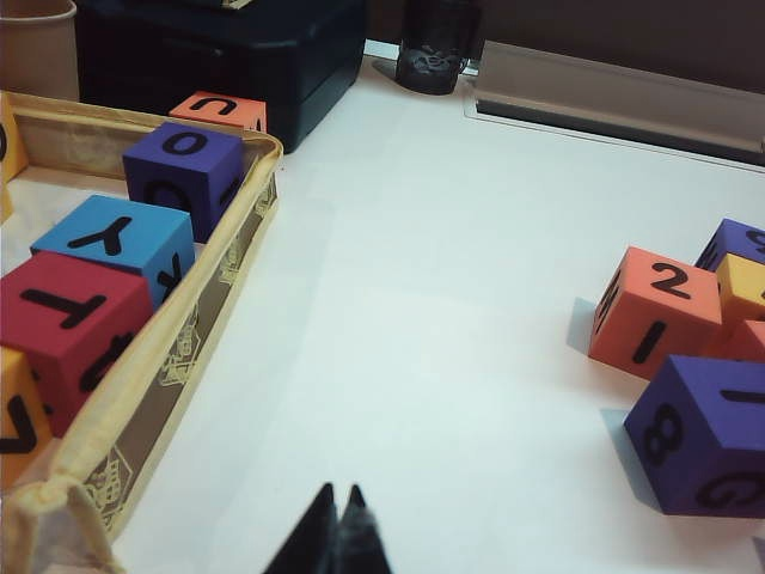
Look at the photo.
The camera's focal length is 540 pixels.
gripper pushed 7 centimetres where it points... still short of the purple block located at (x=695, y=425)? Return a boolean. True
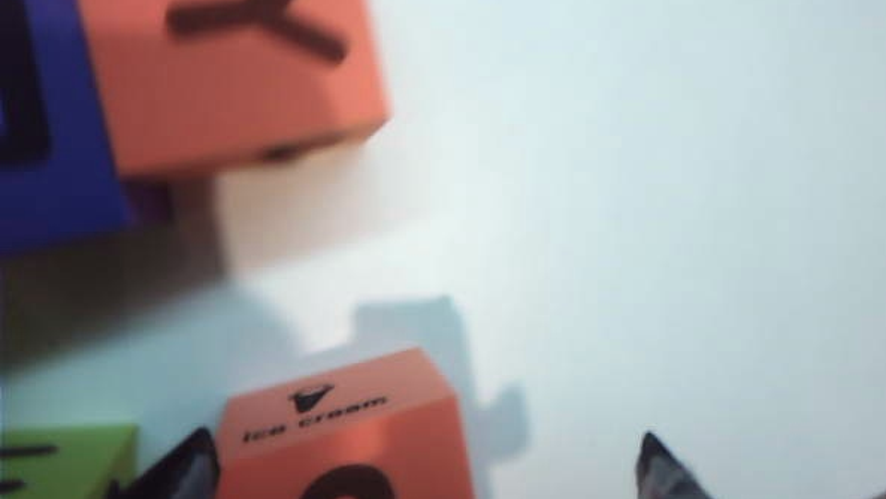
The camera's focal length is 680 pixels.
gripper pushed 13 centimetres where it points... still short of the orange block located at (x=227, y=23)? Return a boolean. False
